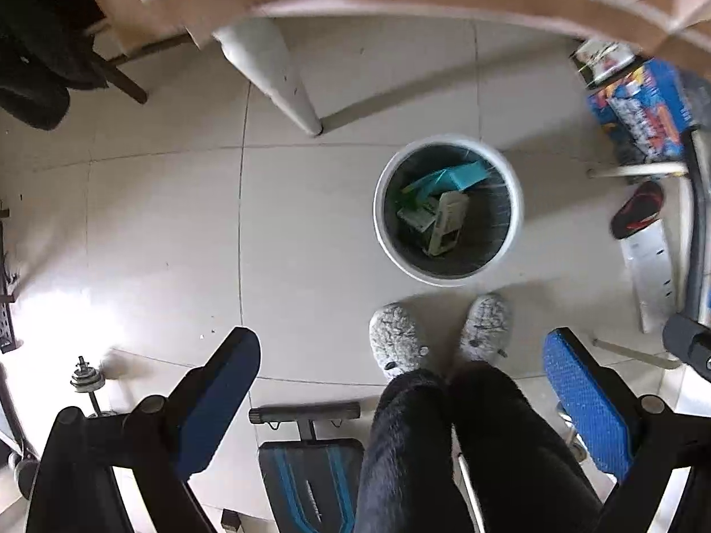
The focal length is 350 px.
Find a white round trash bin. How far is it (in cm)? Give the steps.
Location: (502, 179)
Edges: (386, 253), (508, 162)
Apparent span = sqrt((508 - 386)^2 + (253 - 162)^2) = 152 px
Real span: about 25.1 cm
Distance from the camera = focal length * real span / apparent span = 350 * 25.1 / 152 = 57.8 cm
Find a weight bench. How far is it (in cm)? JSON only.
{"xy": [311, 486], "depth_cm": 67.9}
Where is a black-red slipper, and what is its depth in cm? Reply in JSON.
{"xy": [638, 210], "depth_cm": 82.3}
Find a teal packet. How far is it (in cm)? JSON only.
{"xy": [462, 176], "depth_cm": 55.6}
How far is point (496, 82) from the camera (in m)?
0.821
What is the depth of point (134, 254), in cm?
77.1
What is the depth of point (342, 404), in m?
0.796
